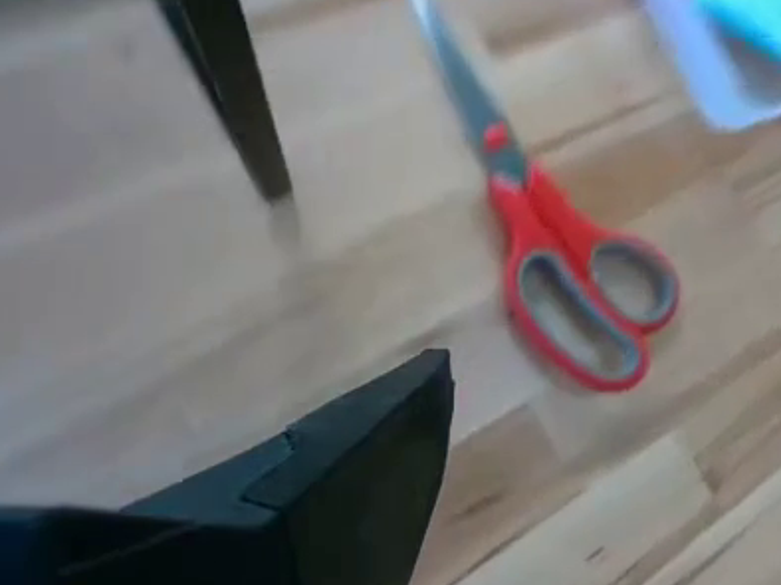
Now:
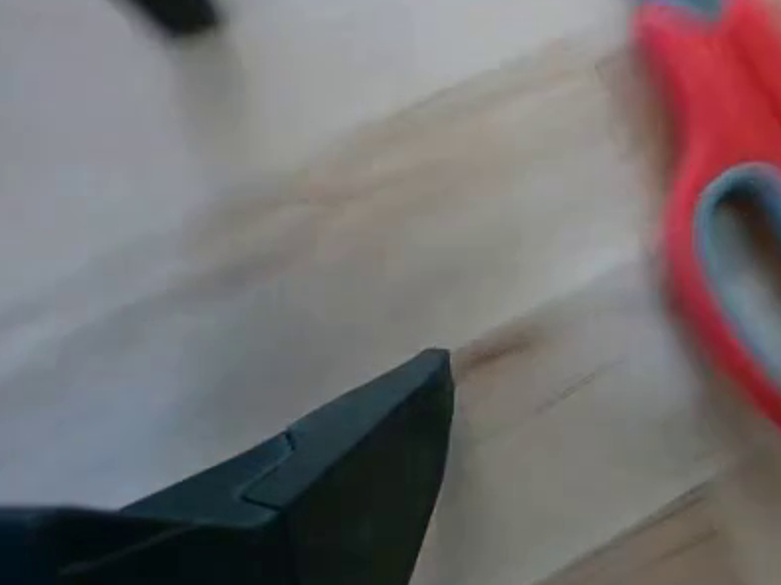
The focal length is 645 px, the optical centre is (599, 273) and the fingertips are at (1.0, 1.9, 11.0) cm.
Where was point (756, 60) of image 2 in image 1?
[542, 201]
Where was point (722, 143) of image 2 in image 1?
[527, 241]
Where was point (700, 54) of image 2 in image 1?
[517, 199]
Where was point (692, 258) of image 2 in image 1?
[517, 295]
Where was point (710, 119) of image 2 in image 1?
[522, 230]
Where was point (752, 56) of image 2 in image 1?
[541, 199]
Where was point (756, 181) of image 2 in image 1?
[545, 256]
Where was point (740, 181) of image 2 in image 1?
[537, 257]
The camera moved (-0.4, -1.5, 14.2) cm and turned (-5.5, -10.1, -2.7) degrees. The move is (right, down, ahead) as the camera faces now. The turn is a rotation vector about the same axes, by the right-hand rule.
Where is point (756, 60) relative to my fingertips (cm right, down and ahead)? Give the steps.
Match in image 1: (542, 201)
Lens distortion: small
Corrected for the turn = (542, 201) rotated by (5.5, 10.1, 2.7) degrees = (661, 137)
Disparity in x = 661 - 756 = -95 px
Pixels from centre = 661 - 599 = 62 px
Depth = (focal length * move right - pixels from centre * move ahead) / disparity = (645 * (-0.4) - 62 * 14.2) / (-95) = (-258 - 880.4) / (-95) = -1138.4 / (-95) = 12.0 cm
Right of the camera = (x - centre x) * depth / focal length = (756 - 599) * 12.0 / 645 = 2.9 cm
Down from the camera = (y - centre y) * depth / focal length = (60 - 273) * 12.0 / 645 = -4.0 cm
From the fingertips = (right, down, depth) - fingertips = (2.9, -4.0, 12.0) - (1.0, 1.9, 11.0) = (1.9, -5.9, 1.0) cm
Between the fingers? no
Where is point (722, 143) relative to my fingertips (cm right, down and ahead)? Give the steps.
Match in image 1: (527, 241)
Lens distortion: small
Corrected for the turn = (527, 241) rotated by (5.5, 10.1, 2.7) degrees = (644, 178)
Disparity in x = 644 - 722 = -78 px
Pixels from centre = 644 - 599 = 45 px
Depth = (focal length * move right - pixels from centre * move ahead) / disparity = (645 * (-0.4) - 45 * 14.2) / (-78) = (-258 - 639) / (-78) = -897 / (-78) = 11.5 cm
Right of the camera = (x - centre x) * depth / focal length = (722 - 599) * 11.5 / 645 = 2.2 cm
Down from the camera = (y - centre y) * depth / focal length = (143 - 273) * 11.5 / 645 = -2.3 cm
From the fingertips = (right, down, depth) - fingertips = (2.2, -2.3, 11.5) - (1.0, 1.9, 11.0) = (1.2, -4.2, 0.5) cm
Between the fingers? no
